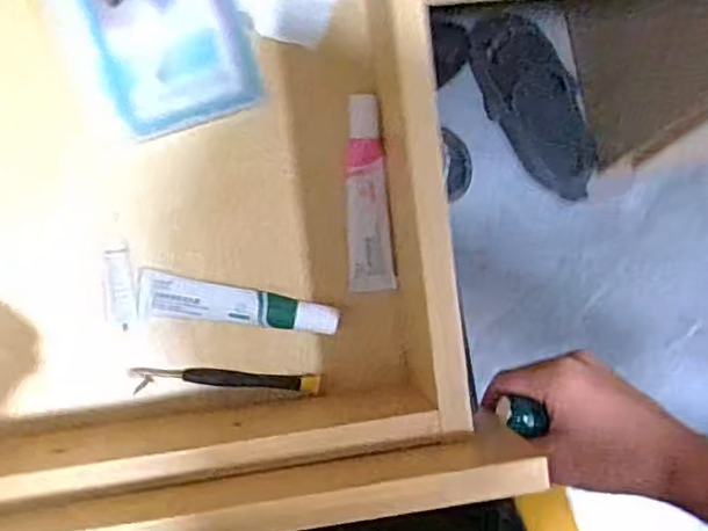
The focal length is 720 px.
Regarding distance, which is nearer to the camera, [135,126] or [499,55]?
[135,126]

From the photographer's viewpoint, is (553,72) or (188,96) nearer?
(188,96)

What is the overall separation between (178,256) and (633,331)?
2.486 ft

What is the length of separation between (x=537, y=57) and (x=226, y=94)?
0.69 m

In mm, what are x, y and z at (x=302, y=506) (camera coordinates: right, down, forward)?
(-25, 116, 346)

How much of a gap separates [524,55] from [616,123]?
165mm

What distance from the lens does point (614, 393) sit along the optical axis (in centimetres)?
38.7

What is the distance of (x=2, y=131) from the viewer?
0.42 m

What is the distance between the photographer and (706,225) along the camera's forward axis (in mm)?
1018

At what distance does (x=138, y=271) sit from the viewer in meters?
0.43

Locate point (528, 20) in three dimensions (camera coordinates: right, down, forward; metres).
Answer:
(0.244, -0.342, 1.002)

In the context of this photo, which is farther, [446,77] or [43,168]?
[446,77]

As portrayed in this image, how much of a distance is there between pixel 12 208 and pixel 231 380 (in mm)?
164

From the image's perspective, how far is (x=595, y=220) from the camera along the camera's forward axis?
3.314ft

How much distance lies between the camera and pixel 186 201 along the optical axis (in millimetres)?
433

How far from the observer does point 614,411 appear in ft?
1.25

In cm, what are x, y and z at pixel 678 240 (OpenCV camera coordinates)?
(45.8, -3.5, 101.5)

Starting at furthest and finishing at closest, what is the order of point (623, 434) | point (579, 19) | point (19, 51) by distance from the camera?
point (579, 19), point (19, 51), point (623, 434)

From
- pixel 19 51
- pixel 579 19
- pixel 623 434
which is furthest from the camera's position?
pixel 579 19

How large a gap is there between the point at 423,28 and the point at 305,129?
0.10 m

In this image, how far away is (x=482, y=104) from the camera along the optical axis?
1.03 metres

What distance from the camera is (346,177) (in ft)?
1.43

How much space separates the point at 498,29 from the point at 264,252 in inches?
27.79
